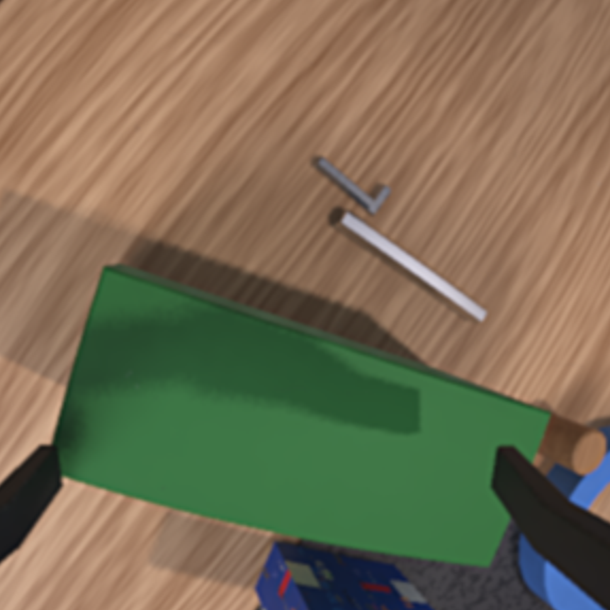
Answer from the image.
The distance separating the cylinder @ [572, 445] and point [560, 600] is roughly 0.096 metres.
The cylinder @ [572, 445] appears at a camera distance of 0.242 metres.
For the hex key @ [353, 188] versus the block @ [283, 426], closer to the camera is the block.
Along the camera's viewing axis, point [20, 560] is 0.211 metres out.
